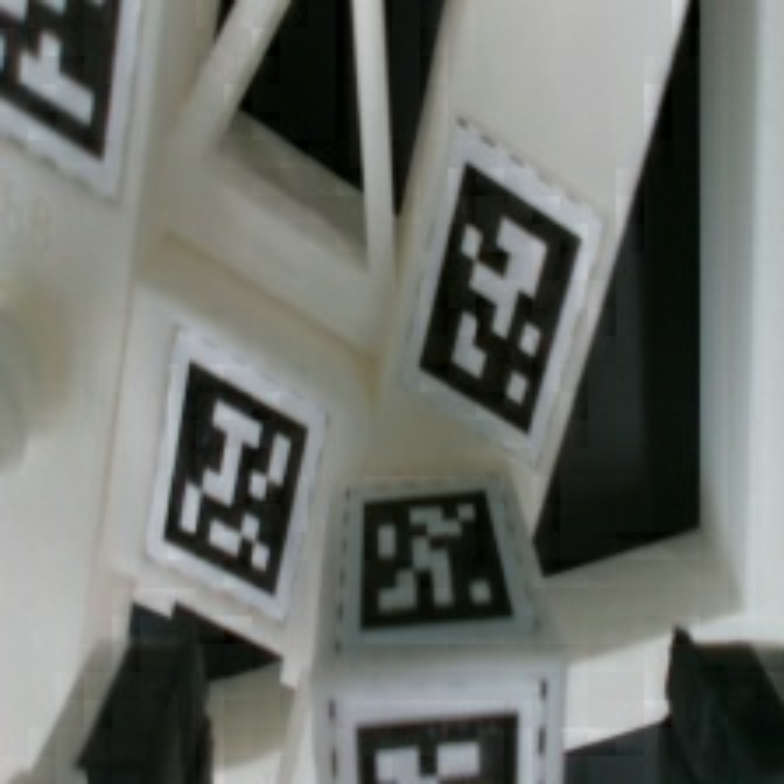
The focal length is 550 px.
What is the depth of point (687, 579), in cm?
19.9
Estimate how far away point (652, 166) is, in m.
0.18
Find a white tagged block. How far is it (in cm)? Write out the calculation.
Location: (439, 659)
Endpoints: (323, 631), (551, 631)
Apparent size = 551 − 323 = 228 px
Real size ≈ 2.5 cm
Distance from the camera = focal length × real size / apparent size = 550 × 2.5 / 228 = 6.0 cm
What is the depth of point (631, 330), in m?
0.19
